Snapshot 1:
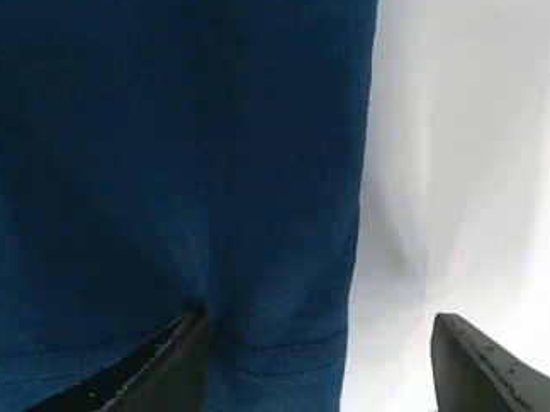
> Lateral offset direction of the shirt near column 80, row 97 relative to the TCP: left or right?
Left
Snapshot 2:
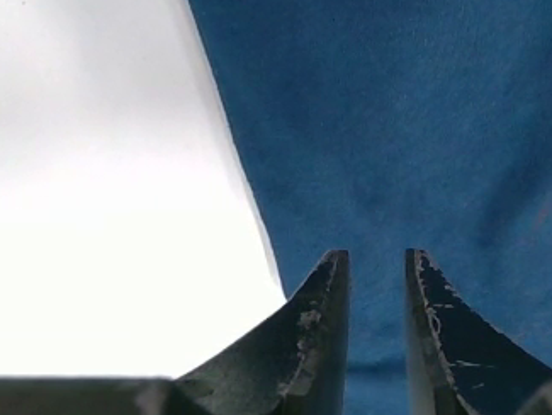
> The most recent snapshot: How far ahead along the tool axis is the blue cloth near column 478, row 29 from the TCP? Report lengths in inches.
2.8 inches
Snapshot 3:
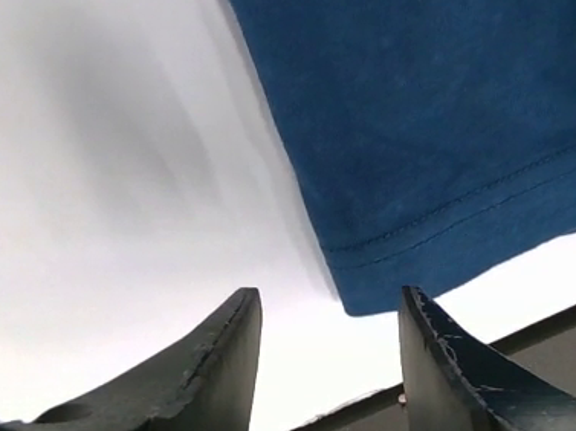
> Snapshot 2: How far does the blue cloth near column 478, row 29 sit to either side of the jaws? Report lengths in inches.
1.2 inches to the right
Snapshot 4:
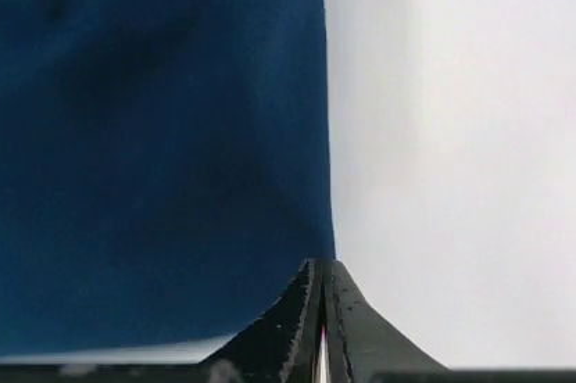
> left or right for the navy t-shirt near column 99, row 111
Left
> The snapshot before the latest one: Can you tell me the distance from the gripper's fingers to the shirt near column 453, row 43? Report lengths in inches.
2.8 inches
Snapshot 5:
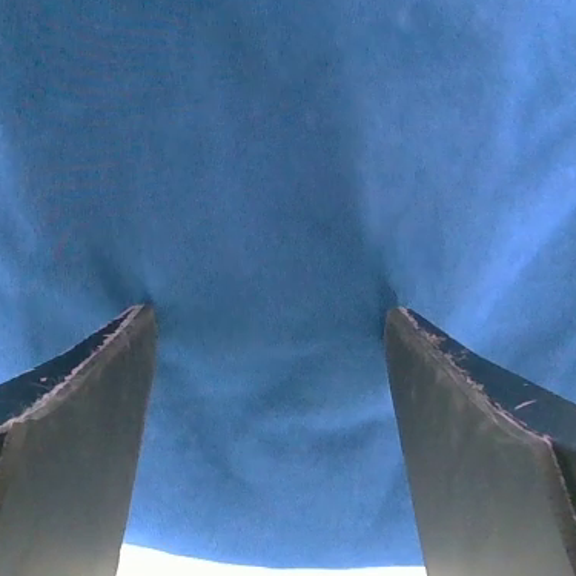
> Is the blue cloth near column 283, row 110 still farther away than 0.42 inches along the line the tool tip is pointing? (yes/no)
Yes
